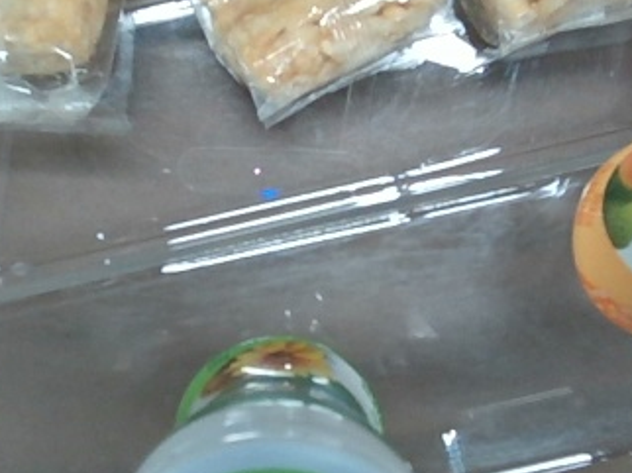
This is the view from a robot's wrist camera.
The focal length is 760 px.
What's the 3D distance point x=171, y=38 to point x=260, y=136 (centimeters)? 4.7
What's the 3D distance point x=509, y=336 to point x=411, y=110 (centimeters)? 8.7
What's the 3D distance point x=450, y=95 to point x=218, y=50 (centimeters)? 8.8
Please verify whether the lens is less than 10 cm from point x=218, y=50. Nope.
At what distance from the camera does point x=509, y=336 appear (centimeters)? 26.6
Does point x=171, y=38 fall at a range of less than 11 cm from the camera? Nope.
